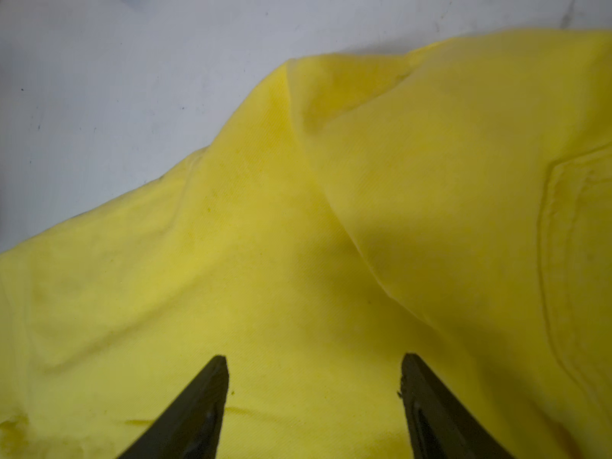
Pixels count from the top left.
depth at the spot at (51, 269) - 10.1 inches.
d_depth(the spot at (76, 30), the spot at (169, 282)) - 4.4 inches.
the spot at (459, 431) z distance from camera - 2.4 inches.
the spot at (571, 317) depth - 4.0 inches.
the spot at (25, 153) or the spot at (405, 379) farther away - The spot at (25, 153).
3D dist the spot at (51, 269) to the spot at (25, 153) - 6.2 inches.
